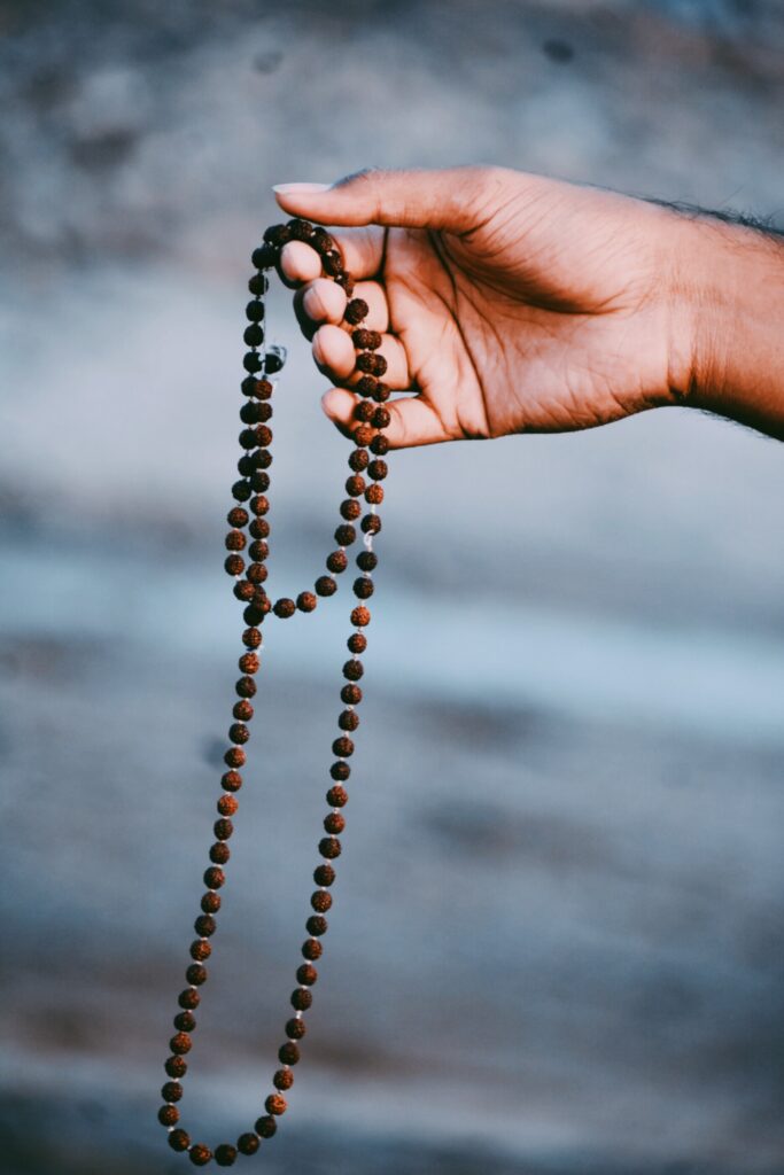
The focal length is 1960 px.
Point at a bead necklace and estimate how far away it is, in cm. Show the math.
Location: (249, 663)
Opposite edges: (229, 1164), (327, 233)
Size in the image = √((327 − 229)² + (1164 − 233)²) = 936 px
Physical size ≈ 29.0 cm
Depth = focal length × physical size ÷ size in the image = 1960 × 29.0 ÷ 936 = 60.7 cm
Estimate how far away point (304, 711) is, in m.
0.787
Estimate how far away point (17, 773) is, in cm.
79.7
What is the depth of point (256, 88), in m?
0.761
